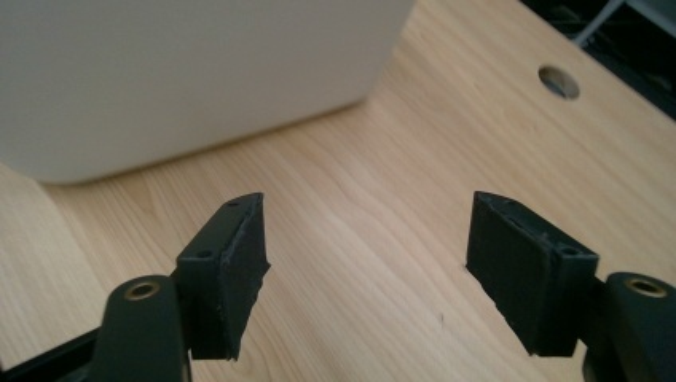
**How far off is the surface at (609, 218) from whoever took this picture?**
11.2 inches.

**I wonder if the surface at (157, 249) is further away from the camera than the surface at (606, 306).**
Yes.

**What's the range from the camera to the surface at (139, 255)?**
7.4 inches.

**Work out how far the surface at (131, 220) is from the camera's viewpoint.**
7.7 inches.

